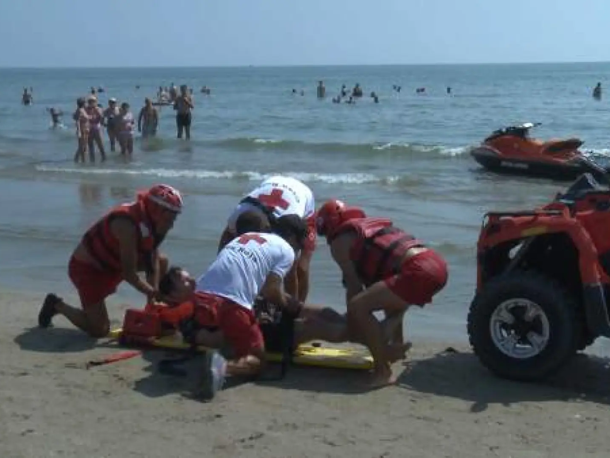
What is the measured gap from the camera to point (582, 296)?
17.7 ft

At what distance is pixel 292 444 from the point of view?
4470 millimetres

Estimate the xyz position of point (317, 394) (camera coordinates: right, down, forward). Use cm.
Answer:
(7, 93, 536)

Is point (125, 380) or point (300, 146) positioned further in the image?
point (300, 146)

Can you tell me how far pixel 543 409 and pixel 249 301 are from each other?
5.69 ft

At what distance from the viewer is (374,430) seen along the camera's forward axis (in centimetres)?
469

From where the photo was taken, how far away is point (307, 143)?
27924mm

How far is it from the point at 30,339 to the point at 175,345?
110 cm

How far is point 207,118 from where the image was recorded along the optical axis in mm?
41258

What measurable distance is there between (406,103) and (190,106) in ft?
82.3

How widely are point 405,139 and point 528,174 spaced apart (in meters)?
10.1

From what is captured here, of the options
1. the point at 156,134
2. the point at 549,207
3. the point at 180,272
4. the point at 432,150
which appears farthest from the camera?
the point at 156,134

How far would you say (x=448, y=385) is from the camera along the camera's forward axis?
18.2 feet

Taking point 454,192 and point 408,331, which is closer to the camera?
point 408,331

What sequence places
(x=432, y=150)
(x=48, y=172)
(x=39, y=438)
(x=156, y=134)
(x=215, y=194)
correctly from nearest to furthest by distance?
(x=39, y=438), (x=215, y=194), (x=48, y=172), (x=432, y=150), (x=156, y=134)

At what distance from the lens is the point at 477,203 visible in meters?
14.9

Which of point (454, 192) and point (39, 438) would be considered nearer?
point (39, 438)

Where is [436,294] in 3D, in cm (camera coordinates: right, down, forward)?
(113, 57, 819)

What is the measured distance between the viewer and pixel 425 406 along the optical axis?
512 centimetres

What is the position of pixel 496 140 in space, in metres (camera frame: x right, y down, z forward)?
(3.97, -1.83, 19.67)

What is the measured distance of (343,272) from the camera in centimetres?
568

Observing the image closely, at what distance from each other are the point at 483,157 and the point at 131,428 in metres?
15.9

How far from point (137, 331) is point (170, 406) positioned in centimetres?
137
